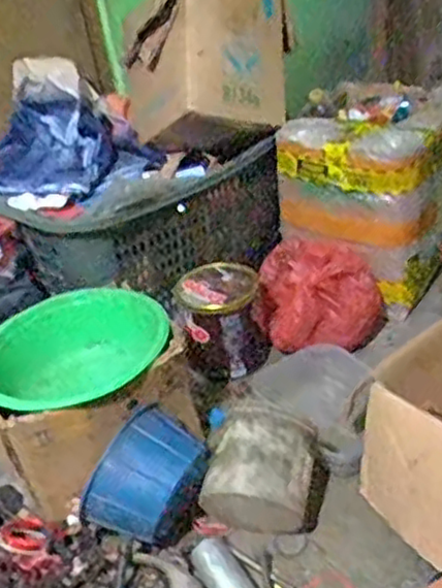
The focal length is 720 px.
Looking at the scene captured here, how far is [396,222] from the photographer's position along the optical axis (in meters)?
1.280

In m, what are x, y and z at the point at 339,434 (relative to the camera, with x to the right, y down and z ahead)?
(0.185, 0.221, 1.120)

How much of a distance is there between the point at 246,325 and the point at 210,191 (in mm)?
291

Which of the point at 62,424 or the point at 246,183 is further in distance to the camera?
the point at 246,183

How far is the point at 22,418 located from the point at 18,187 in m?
0.530

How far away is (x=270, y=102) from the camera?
4.288ft

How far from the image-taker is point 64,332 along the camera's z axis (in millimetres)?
1119

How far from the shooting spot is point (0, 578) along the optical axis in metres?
0.941

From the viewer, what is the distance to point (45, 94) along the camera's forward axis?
1.397m

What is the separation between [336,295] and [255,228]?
9.36 inches

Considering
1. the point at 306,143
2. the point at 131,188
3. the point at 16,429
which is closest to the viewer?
the point at 16,429

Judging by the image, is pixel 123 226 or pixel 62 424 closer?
pixel 62 424

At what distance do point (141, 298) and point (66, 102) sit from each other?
0.486m

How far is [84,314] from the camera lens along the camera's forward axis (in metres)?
1.129

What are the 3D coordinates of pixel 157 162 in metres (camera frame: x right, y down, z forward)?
(-0.120, -0.249, 1.395)

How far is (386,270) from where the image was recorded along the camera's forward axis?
50.58 inches

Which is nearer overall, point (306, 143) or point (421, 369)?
point (421, 369)

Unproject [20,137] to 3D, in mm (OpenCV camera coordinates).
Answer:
(-374, -292, 1389)

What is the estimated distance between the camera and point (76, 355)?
3.652ft

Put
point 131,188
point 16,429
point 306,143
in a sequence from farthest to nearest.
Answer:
point 306,143 → point 131,188 → point 16,429

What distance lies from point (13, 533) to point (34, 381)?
221 millimetres

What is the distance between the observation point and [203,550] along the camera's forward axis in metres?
0.921

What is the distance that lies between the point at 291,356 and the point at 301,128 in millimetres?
411
